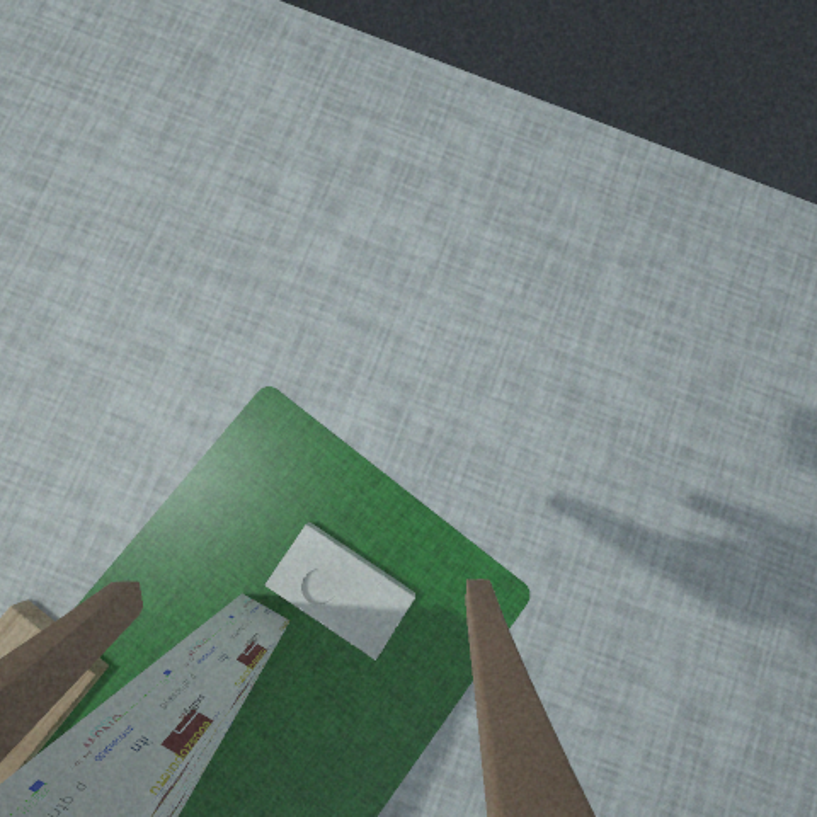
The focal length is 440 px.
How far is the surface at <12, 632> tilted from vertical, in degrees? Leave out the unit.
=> 90
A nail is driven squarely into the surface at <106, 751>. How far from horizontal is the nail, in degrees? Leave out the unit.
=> 0
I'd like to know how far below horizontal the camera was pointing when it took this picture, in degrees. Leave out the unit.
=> 84
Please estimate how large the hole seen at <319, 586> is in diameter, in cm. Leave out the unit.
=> 2
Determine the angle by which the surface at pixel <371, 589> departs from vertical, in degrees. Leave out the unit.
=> 90
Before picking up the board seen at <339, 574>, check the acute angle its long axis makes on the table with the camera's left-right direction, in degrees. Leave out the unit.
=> 34
